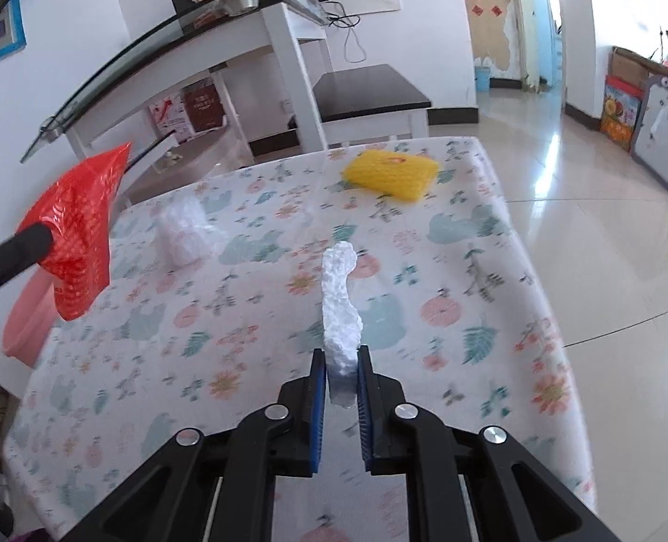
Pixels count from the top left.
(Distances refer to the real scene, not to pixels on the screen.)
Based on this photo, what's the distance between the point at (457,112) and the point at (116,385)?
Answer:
192.4 cm.
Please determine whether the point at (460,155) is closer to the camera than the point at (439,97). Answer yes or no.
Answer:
Yes.
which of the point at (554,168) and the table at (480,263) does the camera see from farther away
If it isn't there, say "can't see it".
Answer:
The point at (554,168).
